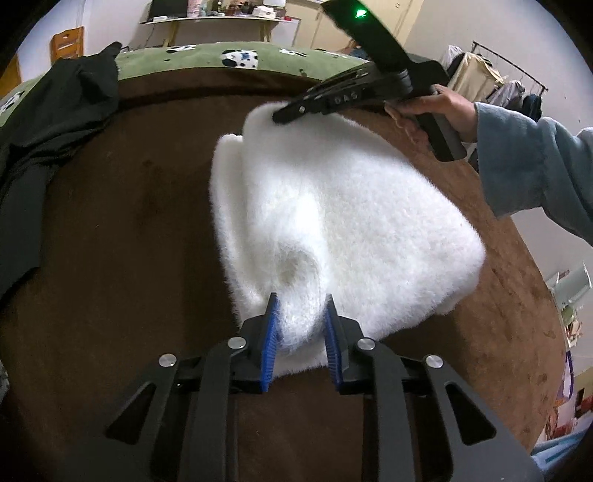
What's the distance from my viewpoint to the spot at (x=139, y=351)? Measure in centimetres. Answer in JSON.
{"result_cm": 14.2}
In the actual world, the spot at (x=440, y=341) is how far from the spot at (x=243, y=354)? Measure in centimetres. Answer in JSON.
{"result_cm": 24.4}
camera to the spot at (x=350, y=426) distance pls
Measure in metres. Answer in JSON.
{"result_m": 0.146}
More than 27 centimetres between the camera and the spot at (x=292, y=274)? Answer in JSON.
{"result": false}
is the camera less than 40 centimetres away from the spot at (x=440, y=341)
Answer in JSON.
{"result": true}
